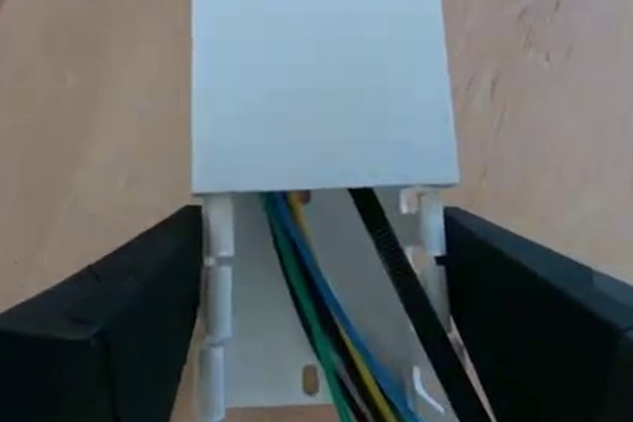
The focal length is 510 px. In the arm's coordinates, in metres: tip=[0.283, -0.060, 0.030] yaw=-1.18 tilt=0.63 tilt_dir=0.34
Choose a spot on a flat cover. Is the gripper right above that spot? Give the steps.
Flat cover: pixel (318, 19)
Spot straight below the gripper: (306, 246)
Offset right in the image ≈ -0.001 m
Offset up in the image ≈ 0.040 m
Image right, in the arm's axes = (cos(yaw), sin(yaw)) = (cos(-1.18), sin(-1.18)) = (0.381, -0.925)
Image up, in the arm's axes = (-sin(yaw), cos(yaw)) = (0.925, 0.381)
Move = offset right · image right + offset up · image up = -0.001 · (0.381, -0.925) + 0.040 · (0.925, 0.381) = (0.037, 0.016) m
Goal = tip + move = (0.283, -0.060) + (0.037, 0.016) = (0.320, -0.044) m
Length of the move = √(0.037² + 0.016²) = 0.040 m
Lined up (within 0.02 m)? 0.040 ≥ 0.02, so no
